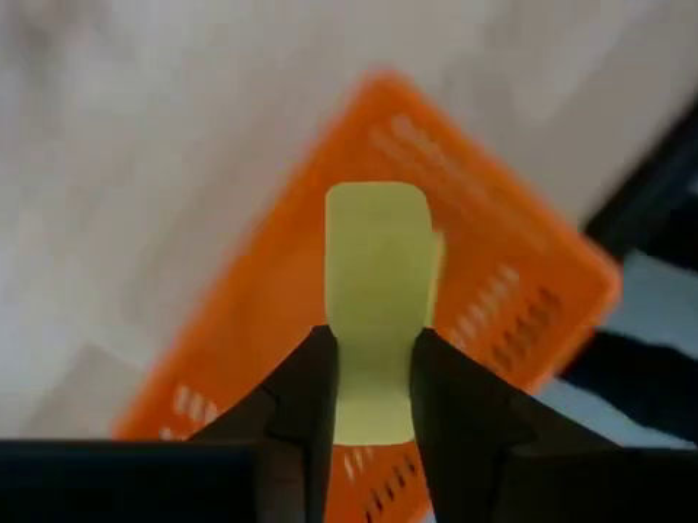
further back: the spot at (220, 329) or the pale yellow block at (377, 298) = The spot at (220, 329).
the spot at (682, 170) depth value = 9.0 inches.
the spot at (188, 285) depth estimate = 7.7 inches.
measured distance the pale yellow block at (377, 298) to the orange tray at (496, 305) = 4.9 inches.
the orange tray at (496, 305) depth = 8.0 inches.
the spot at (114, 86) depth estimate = 6.7 inches.
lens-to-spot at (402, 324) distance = 3.8 inches.
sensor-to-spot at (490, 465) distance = 2.5 inches.
